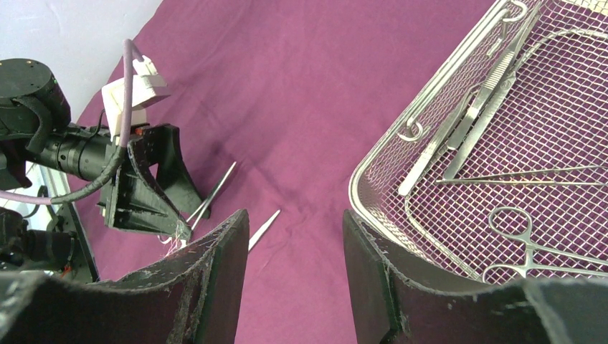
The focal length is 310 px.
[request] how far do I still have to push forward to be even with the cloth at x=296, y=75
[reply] The cloth at x=296, y=75 is 265 mm ahead.
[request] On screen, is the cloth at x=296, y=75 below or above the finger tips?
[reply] The cloth at x=296, y=75 appears above the finger tips in the image.
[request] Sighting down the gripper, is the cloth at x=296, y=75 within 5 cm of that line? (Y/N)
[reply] N.
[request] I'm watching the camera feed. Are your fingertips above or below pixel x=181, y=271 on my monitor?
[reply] The fingertips appear above pixel x=181, y=271 in the frame.
